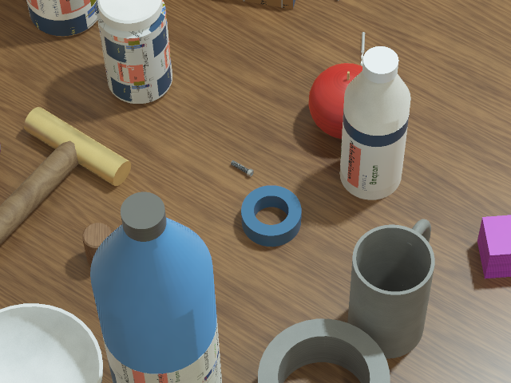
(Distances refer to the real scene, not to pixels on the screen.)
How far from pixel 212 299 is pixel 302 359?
0.209m

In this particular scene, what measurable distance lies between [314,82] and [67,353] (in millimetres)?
346

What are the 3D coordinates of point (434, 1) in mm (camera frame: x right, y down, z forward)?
(184, -196, 1474)

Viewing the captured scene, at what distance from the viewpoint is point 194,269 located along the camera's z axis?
1.007 meters

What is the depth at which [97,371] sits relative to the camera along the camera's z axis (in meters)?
1.214

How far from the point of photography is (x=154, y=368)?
41.79 inches

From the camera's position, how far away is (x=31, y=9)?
1437 mm

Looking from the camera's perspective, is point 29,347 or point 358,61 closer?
point 29,347

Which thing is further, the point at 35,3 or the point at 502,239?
the point at 35,3

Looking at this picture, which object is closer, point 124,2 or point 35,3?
point 124,2

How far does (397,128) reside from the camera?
4.117ft

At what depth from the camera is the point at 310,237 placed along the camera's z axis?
131.7 centimetres

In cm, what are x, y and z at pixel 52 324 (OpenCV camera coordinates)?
(-17.6, 11.5, 124.5)

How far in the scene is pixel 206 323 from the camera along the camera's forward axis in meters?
1.050

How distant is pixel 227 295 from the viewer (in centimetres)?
128.4

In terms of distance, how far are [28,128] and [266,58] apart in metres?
0.248

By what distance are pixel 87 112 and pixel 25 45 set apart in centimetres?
11.0
